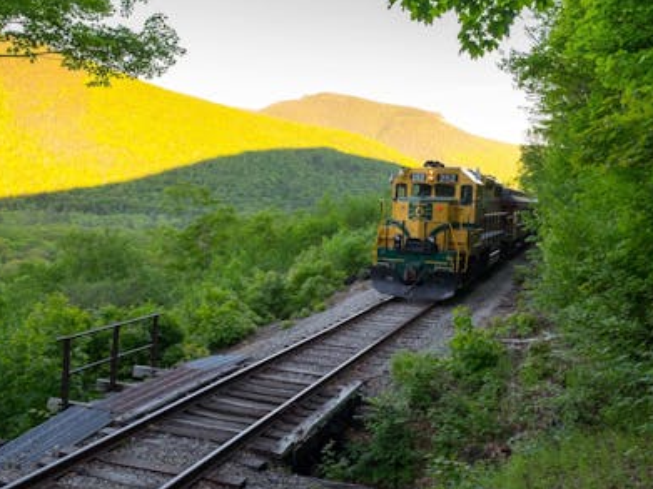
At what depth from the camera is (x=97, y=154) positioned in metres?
63.5

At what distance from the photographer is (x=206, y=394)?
825cm

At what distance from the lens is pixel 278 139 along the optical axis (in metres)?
78.2

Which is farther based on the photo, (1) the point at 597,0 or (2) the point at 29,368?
(2) the point at 29,368

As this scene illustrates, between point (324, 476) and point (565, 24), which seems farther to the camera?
point (565, 24)

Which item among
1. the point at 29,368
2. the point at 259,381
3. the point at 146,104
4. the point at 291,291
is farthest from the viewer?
the point at 146,104

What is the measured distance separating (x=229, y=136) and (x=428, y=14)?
73871mm

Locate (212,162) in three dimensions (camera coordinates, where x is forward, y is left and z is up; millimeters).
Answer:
(65195, 12726, 9311)

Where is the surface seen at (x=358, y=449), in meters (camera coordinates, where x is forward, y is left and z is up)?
(7.28, -0.41, -2.57)

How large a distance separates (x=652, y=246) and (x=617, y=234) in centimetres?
59

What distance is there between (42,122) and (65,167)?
32.8ft

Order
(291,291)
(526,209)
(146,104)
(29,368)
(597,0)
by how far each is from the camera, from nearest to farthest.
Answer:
(597,0) < (29,368) < (291,291) < (526,209) < (146,104)

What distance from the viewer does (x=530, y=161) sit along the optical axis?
77.0 feet

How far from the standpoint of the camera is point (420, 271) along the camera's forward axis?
14403 millimetres

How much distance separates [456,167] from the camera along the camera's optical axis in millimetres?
14491

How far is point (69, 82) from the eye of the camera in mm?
75348

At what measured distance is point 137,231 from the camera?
3944cm

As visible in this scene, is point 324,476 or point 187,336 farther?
point 187,336

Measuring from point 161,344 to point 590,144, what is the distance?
1071 cm

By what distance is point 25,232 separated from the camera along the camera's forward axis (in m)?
40.0

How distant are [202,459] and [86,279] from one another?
68.0 feet

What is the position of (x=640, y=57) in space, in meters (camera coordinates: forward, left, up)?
(4.58, -2.59, 1.54)

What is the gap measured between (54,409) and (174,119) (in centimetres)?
7064
